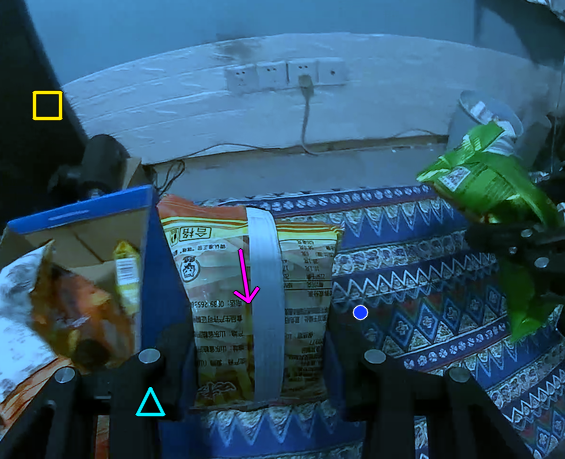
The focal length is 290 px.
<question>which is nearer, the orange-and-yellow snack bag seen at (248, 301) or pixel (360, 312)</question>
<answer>The orange-and-yellow snack bag seen at (248, 301)</answer>
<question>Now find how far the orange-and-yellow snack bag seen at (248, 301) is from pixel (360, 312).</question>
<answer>23.3 cm</answer>
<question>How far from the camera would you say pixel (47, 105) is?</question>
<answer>55.6 cm</answer>
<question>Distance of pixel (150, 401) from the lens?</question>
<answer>6.0 cm</answer>
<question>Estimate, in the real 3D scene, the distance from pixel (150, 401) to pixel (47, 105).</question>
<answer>87.7 cm</answer>
